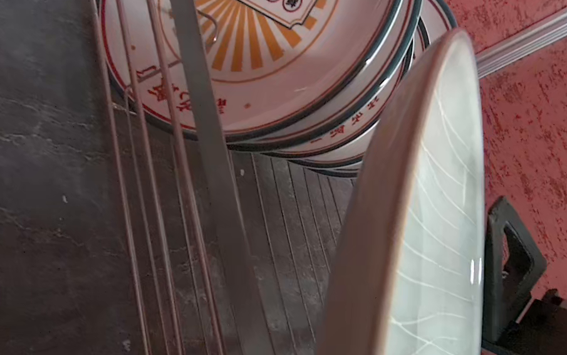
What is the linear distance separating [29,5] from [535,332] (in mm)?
351

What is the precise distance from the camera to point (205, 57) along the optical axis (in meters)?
0.186

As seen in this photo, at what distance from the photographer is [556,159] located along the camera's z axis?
0.696 metres

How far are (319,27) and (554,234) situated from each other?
0.630 m

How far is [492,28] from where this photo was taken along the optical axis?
74.3cm

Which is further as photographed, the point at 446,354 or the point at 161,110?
the point at 161,110

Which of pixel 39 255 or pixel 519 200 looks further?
pixel 519 200

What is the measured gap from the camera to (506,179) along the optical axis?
28.98 inches

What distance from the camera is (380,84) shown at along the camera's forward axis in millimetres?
241

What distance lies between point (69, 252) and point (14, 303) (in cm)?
3.6

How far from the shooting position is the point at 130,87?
0.265 metres

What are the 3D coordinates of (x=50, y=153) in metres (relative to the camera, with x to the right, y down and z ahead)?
(-0.124, -0.012, 0.241)

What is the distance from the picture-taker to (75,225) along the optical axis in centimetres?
23.8

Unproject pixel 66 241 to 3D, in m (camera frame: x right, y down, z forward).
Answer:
(-0.111, 0.031, 0.231)

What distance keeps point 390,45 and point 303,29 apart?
2.03 inches

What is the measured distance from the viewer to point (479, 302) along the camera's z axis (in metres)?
0.219

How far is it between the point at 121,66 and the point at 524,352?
28.4 centimetres

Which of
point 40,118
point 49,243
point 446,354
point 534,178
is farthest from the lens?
point 534,178

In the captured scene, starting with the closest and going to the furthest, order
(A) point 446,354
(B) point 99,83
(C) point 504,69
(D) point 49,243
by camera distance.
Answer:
(A) point 446,354
(D) point 49,243
(B) point 99,83
(C) point 504,69

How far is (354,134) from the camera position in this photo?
0.320m

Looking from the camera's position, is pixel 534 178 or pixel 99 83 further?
pixel 534 178

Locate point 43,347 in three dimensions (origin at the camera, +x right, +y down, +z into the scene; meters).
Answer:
(-0.108, 0.072, 0.203)

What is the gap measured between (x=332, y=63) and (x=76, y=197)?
0.514ft
